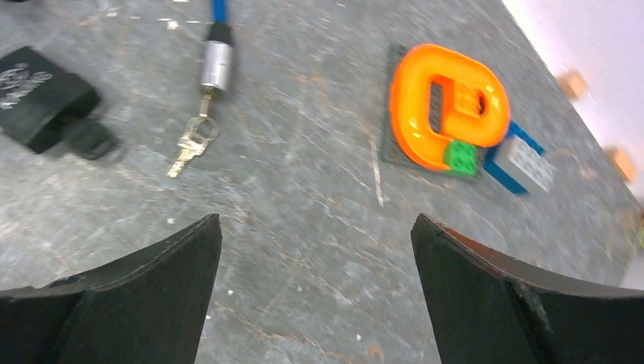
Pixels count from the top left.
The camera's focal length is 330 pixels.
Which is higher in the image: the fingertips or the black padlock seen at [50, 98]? the black padlock seen at [50, 98]
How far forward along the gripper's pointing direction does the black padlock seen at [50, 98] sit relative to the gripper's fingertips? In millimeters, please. 89
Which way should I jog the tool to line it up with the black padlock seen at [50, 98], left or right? left
